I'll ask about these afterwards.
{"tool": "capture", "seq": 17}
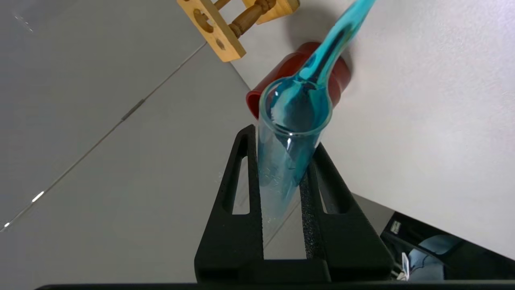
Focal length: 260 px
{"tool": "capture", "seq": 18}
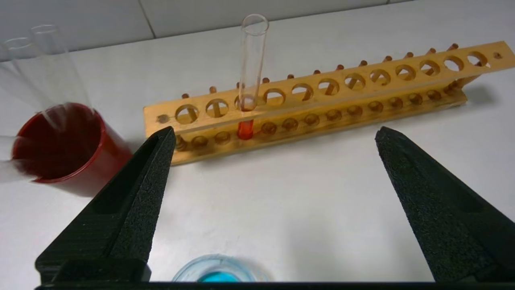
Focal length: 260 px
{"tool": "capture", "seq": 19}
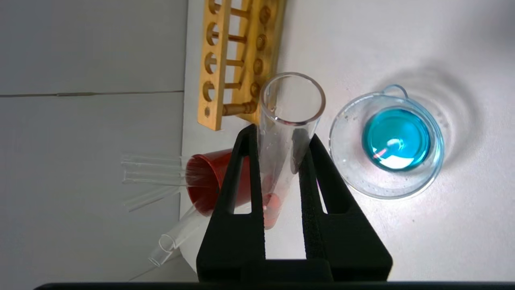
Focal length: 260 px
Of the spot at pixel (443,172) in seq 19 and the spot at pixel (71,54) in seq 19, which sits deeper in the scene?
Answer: The spot at pixel (71,54) in seq 19 is deeper.
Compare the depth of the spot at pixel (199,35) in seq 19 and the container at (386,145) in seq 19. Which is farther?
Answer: It's the spot at pixel (199,35) in seq 19.
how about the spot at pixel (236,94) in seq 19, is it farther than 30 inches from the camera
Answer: no
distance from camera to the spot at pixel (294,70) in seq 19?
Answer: It's 12 inches away.
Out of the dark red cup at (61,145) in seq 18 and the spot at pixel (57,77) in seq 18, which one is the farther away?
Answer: The dark red cup at (61,145) in seq 18.
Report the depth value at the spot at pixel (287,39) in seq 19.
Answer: About 12 inches.
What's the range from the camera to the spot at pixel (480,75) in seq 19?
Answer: Close to 7 inches.
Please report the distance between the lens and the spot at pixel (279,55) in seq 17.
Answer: It's roughly 13 inches from the lens.
